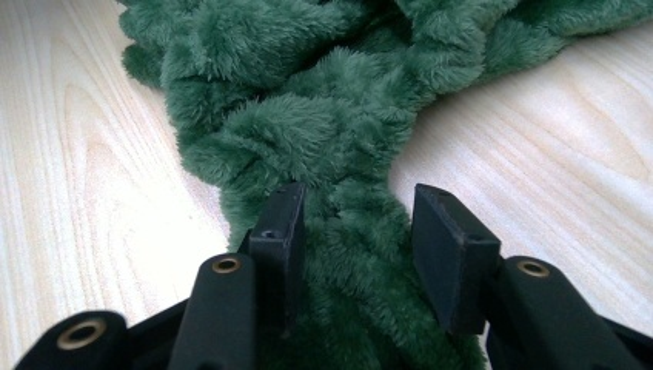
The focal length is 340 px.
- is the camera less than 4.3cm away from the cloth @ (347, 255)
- No.
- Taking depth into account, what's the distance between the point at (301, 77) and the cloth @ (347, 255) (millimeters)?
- Roughly 80mm.
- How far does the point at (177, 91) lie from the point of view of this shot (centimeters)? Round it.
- Roughly 11cm.
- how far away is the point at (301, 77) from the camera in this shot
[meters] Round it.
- Roughly 0.14m.
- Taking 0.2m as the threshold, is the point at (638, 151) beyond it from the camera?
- No.
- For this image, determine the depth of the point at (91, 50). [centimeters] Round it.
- Roughly 18cm.
